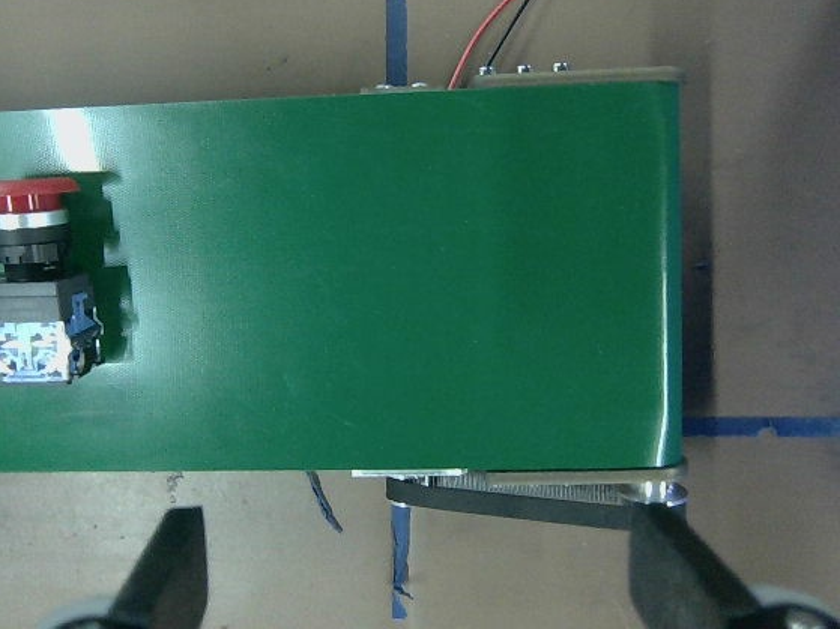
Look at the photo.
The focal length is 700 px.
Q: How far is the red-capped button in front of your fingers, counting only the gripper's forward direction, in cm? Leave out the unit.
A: 11.9
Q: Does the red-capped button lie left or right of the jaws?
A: left
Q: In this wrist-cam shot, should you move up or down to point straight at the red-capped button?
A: up
